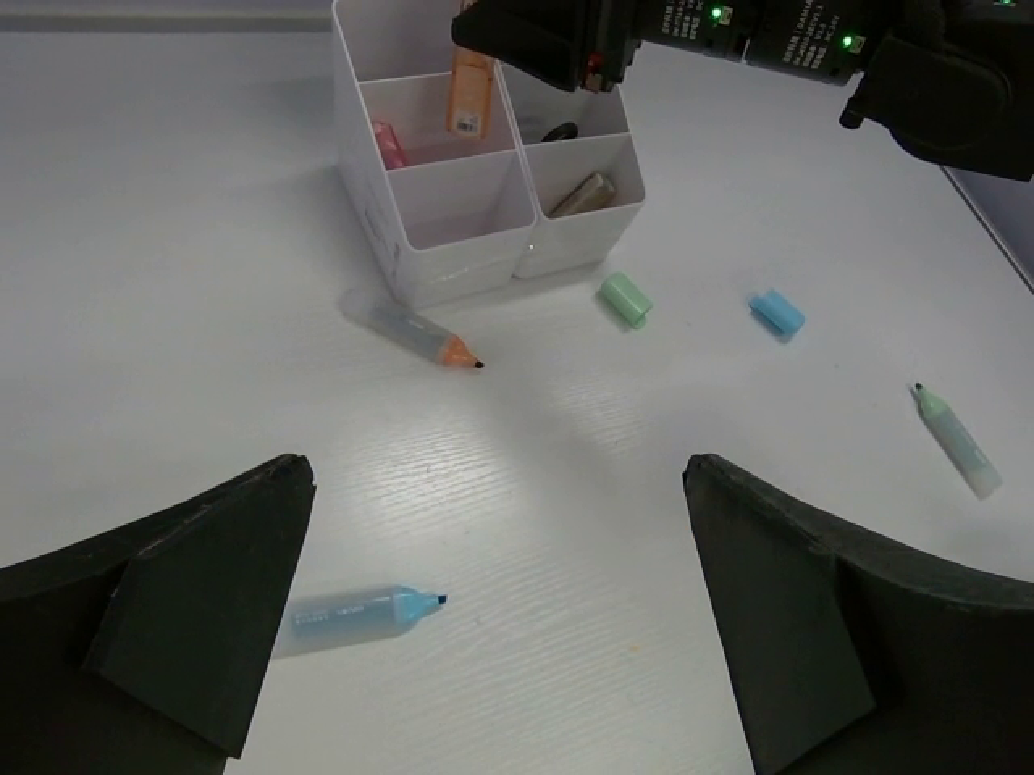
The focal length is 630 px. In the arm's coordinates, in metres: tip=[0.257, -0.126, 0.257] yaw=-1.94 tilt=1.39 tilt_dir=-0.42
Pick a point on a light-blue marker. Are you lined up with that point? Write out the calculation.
Light-blue marker: at (353, 617)
Spot straight below the gripper: (404, 625)
Error right in the picture ≈ -0.029 m
Error up in the picture ≈ 0.004 m
Picture right, in the arm's axes = (cos(yaw), sin(yaw)) = (cos(-1.94), sin(-1.94)) = (-0.361, -0.933)
Picture up, in the arm's axes = (-sin(yaw), cos(yaw)) = (0.933, -0.361)
Move = error right · picture right + error up · picture up = -0.029 · (-0.361, -0.933) + 0.004 · (0.933, -0.361) = (0.014, 0.026) m
Target = tip + move = (0.257, -0.126) + (0.014, 0.026) = (0.271, -0.100) m
Distance to move = √(0.014² + 0.026²) = 0.030 m
Lined up (within 0.02 m)? 0.030 ≥ 0.02, so no
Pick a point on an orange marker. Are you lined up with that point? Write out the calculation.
Orange marker: at (390, 318)
Spot straight below the gripper: (404, 625)
Error right in the picture ≈ -0.026 m
Error up in the picture ≈ 0.196 m
Picture right, in the arm's axes = (cos(yaw), sin(yaw)) = (cos(-1.94), sin(-1.94)) = (-0.361, -0.933)
Picture up, in the arm's axes = (-sin(yaw), cos(yaw)) = (0.933, -0.361)
Move = error right · picture right + error up · picture up = -0.026 · (-0.361, -0.933) + 0.196 · (0.933, -0.361) = (0.192, -0.046) m
Target = tip + move = (0.257, -0.126) + (0.192, -0.046) = (0.449, -0.172) m
Distance to move = √(0.192² + (-0.046)²) = 0.197 m
Lined up (within 0.02 m)? 0.197 ≥ 0.02, so no
